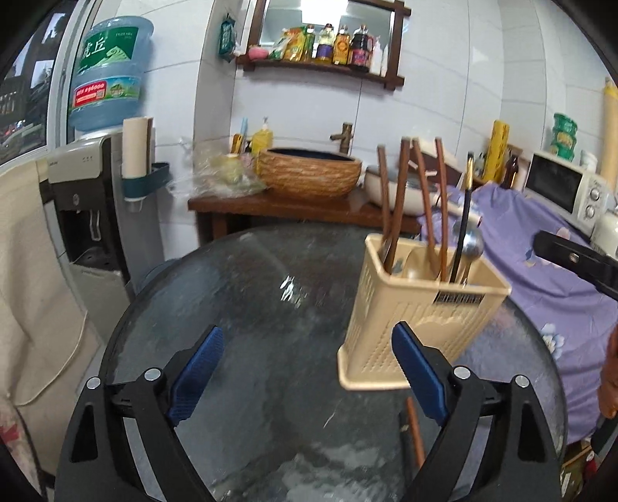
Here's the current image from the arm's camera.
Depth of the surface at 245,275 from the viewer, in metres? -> 0.401 m
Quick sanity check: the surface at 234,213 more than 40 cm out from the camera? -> yes
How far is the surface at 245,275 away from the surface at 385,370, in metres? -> 0.276 m
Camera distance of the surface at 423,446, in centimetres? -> 17.1 cm
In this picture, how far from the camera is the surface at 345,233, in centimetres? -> 60.3 cm
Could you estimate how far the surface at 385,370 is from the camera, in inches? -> 8.8 in
